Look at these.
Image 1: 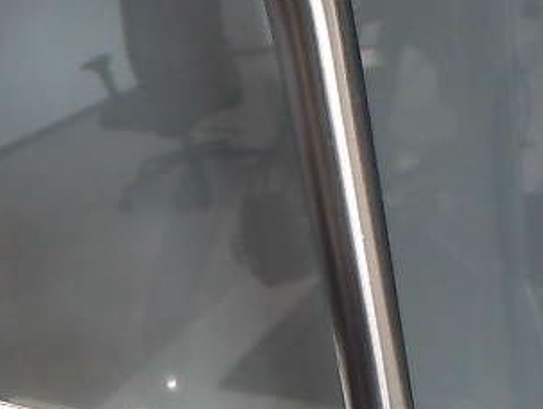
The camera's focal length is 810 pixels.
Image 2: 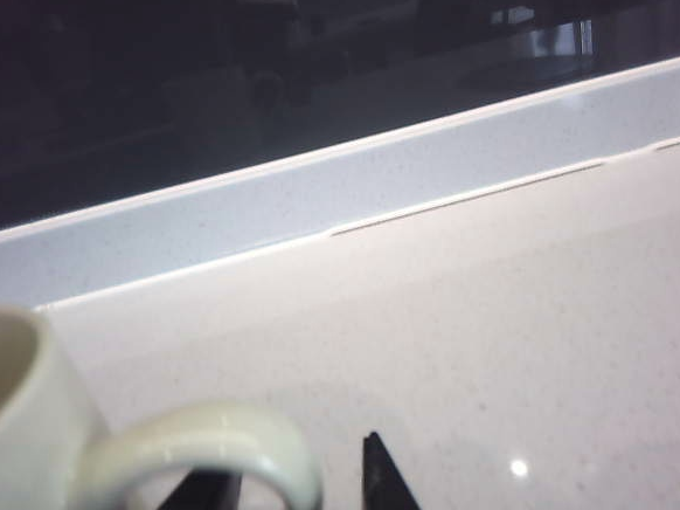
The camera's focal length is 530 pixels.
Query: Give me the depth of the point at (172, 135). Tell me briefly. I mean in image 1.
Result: Approximately 378 mm.
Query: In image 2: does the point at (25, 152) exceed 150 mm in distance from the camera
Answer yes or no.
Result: Yes.
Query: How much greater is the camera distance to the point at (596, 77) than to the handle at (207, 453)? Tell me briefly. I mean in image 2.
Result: Close to 281 mm.
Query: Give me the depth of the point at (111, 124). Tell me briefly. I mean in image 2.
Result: Close to 343 mm.
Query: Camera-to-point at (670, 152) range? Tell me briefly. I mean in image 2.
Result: Maybe 357 mm.
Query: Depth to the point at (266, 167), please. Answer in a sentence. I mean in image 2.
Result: Its depth is about 347 mm.
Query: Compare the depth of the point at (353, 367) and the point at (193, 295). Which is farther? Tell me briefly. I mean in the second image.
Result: Probably the point at (193, 295).
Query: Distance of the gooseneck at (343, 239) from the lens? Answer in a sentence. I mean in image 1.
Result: I'd say 256 mm.
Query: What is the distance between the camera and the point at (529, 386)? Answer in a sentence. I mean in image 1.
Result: The depth is 332 mm.
